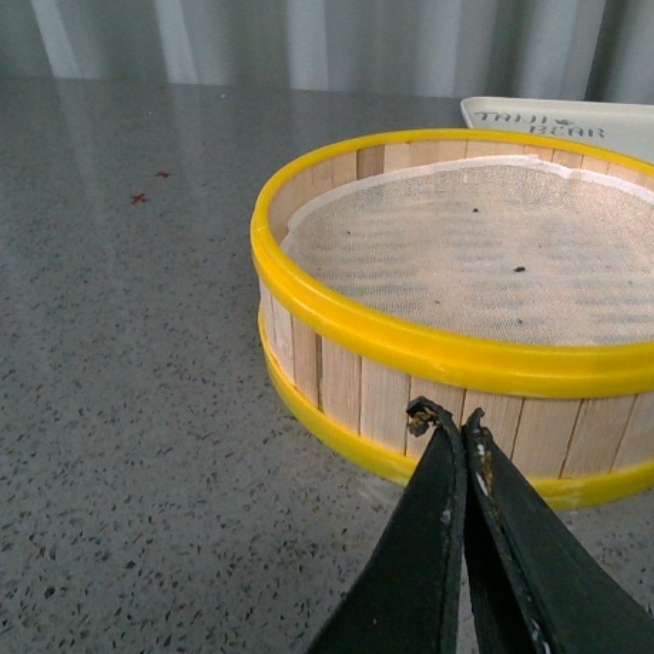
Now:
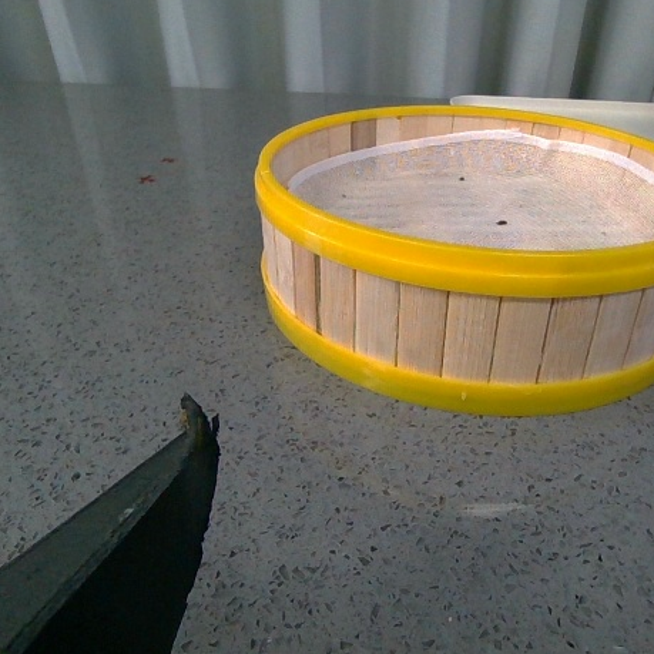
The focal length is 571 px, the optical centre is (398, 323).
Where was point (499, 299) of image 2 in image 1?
[522, 399]
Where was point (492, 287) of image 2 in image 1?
[515, 387]
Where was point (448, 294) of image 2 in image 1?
[465, 390]
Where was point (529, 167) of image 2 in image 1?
[548, 196]
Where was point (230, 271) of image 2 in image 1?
[225, 317]
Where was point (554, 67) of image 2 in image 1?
[571, 66]
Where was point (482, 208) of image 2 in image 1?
[497, 249]
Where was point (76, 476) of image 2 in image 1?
[49, 592]
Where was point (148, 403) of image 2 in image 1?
[133, 492]
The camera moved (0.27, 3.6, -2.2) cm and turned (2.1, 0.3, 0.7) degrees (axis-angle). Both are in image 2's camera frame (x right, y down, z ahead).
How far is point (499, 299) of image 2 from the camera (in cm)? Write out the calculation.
In image 1: (522, 399)
Lens distortion: small
With the camera's turn undone = (522, 399) rotated by (-2.1, -0.3, -0.7) degrees = (521, 419)
Parallax in y = 419 - 299 = 120 px
Pixels from centre = 419 - 323 = 96 px
Depth = (focal length * move down - pixels from centre * move ahead) / parallax = (571 * 3.6 - 96 * (-2.2)) / 120 = (2055.6 - (-211.2)) / 120 = 2266.8 / 120 = 18.9 cm
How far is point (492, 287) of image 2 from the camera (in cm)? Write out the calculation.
In image 1: (515, 387)
Lens distortion: small
With the camera's turn undone = (515, 387) rotated by (-2.1, -0.3, -0.7) degrees = (513, 407)
Parallax in y = 407 - 287 = 120 px
Pixels from centre = 407 - 323 = 84 px
Depth = (focal length * move down - pixels from centre * move ahead) / parallax = (571 * 3.6 - 84 * (-2.2)) / 120 = (2055.6 - (-184.8)) / 120 = 2240.4 / 120 = 18.7 cm
